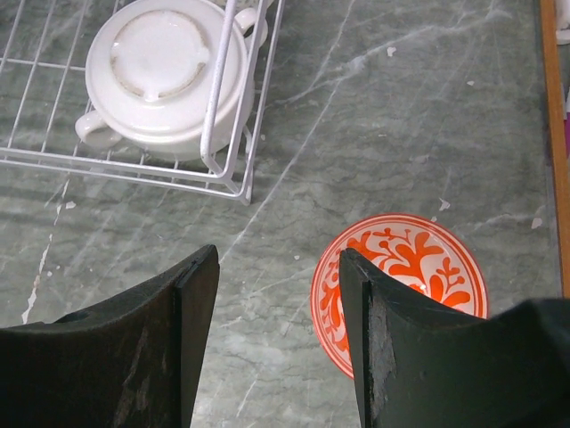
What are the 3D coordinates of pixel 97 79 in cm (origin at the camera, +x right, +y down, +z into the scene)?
(-12.3, -8.4, 22.0)

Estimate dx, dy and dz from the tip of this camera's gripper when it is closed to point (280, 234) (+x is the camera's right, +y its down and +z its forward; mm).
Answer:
(-6, 3, 144)

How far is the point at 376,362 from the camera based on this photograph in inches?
3.45

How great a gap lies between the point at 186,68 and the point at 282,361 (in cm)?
22.4

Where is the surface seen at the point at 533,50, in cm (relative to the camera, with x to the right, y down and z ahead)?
(21.9, -14.6, 31.4)

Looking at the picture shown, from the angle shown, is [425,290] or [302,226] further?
[302,226]

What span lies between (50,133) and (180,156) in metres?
0.160

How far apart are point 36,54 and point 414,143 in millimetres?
356

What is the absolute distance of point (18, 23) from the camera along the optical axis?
0.332 metres

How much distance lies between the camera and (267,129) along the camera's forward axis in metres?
0.308

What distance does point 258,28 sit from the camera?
0.710 feet

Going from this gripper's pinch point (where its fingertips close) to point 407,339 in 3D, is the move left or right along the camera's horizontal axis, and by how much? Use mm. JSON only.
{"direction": "right", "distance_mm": 24}

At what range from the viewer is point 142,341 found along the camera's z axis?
0.074 m

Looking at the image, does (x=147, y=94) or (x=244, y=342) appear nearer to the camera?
(x=147, y=94)

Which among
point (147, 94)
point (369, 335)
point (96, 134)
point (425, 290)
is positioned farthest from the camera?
point (425, 290)

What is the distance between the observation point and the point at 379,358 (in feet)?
0.274

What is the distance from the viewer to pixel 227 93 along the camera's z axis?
0.722 ft

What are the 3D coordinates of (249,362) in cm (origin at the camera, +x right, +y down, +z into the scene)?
(-3.3, 12.0, 27.8)

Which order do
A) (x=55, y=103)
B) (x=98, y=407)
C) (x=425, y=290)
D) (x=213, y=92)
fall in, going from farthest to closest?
(x=55, y=103)
(x=425, y=290)
(x=213, y=92)
(x=98, y=407)

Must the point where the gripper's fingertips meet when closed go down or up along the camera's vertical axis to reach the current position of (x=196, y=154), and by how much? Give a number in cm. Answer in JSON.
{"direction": "up", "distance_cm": 5.7}

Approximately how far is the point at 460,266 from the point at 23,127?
15.15 inches

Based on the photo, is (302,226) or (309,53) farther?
(309,53)

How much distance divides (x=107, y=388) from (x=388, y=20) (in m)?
0.356

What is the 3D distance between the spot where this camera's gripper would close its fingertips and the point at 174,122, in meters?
0.119

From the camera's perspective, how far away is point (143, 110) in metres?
0.213

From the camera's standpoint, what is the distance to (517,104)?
306 millimetres

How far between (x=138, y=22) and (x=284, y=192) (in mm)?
159
